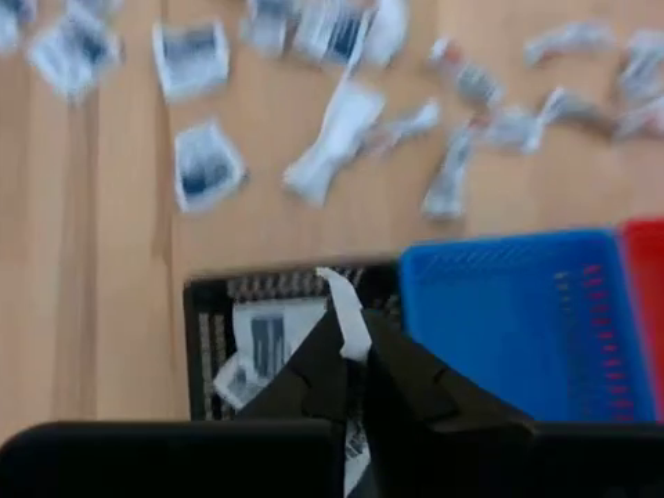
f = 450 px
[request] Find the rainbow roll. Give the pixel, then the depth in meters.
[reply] not visible
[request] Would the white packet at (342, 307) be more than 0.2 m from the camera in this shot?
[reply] no
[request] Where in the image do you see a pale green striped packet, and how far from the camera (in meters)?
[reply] no pale green striped packet visible
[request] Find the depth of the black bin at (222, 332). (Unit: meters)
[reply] 0.244 m
